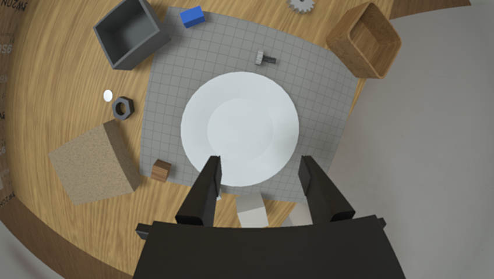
Input: Compared with the jaws, is the nut on the left or the right?
Output: left
Input: If the end effector should aim straight at the bin at (129,33), what in-plane move is needed? Report lengths in inches.
Output: left by 8.9 in, then up by 4.9 in
Input: To line the hand up with the cube at (161,171), how far left or right, and how far up or down? Report lengths in inches.
Output: left by 6.6 in, then down by 4.9 in
Input: how far sideways is the bolt from the tool tip
Report lengths in inches.
Output: right by 0.7 in
Input: Right or left: which way to slide the gripper toward the block at (192,17)?
Output: left
Input: What's the horizontal offset of the plate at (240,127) from the tool tip in this view? Report lengths in inches.
Output: left by 0.8 in
Input: Operator question: how far should I jog the arm left/right and up/down to center on the gear? Report lengths in inches.
Output: right by 3.4 in, then up by 6.2 in
Input: Sideways, where's pixel (201,44) compared to the fingertips? Report lengths in inches.
Output: left by 3.5 in
